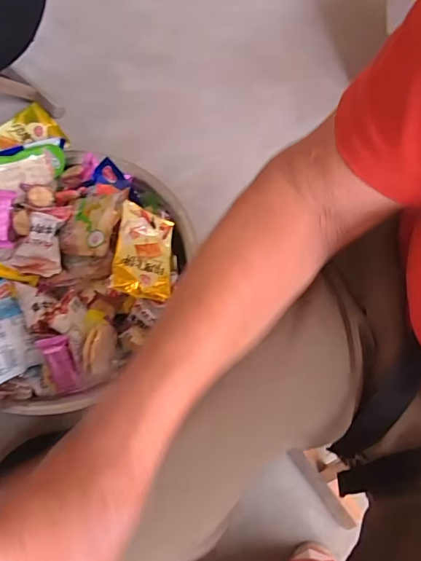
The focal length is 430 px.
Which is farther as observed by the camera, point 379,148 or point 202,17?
point 202,17

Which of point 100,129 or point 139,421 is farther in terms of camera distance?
point 100,129

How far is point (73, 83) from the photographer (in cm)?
100.7

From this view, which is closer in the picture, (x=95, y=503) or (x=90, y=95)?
(x=95, y=503)

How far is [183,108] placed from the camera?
3.294 ft

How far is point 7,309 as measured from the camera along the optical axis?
2.047 feet

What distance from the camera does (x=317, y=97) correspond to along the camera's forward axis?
1009 mm

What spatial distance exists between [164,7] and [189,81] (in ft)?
0.79

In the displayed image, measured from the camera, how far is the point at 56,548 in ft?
0.56

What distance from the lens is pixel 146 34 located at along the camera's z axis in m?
1.08

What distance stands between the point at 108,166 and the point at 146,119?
1.129 feet

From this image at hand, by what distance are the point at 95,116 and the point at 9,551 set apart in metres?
0.97

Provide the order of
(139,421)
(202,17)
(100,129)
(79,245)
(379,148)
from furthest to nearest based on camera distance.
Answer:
(202,17), (100,129), (79,245), (379,148), (139,421)

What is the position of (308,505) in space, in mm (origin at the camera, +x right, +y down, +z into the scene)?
(160, 369, 701)

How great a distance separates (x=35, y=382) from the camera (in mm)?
651

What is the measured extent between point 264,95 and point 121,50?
0.37m

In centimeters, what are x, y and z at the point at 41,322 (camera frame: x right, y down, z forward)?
(-23.3, 5.8, 59.0)

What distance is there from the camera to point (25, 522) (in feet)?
0.56

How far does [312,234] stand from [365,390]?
12.5cm

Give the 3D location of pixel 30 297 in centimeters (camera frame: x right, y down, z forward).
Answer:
(-26.5, 2.5, 62.9)

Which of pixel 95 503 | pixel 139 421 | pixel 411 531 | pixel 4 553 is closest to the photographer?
pixel 4 553

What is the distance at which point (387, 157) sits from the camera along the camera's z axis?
234 mm

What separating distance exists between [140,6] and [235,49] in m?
0.28
